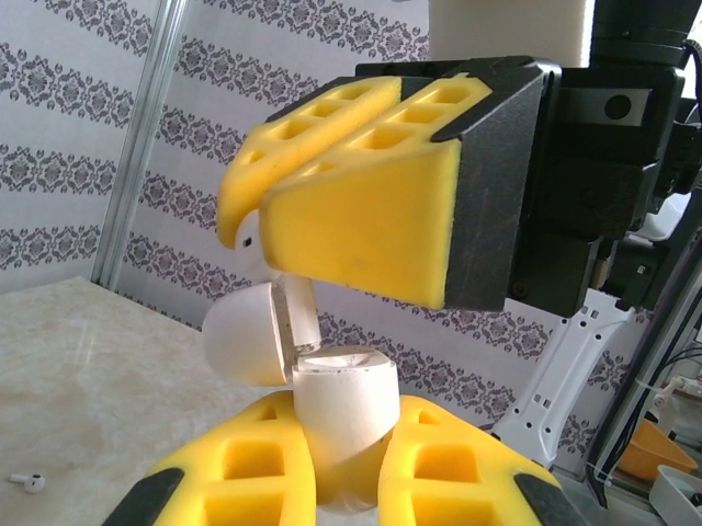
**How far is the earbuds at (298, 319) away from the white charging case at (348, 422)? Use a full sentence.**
Taking depth into account, the earbuds at (298, 319) and the white charging case at (348, 422) are 0.023 meters apart.

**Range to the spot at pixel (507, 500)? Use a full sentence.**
The camera is separated from the spot at pixel (507, 500) by 0.057 meters.

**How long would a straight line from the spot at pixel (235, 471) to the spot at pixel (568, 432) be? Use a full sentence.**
Between the spot at pixel (235, 471) and the spot at pixel (568, 432), the distance is 0.868 meters.

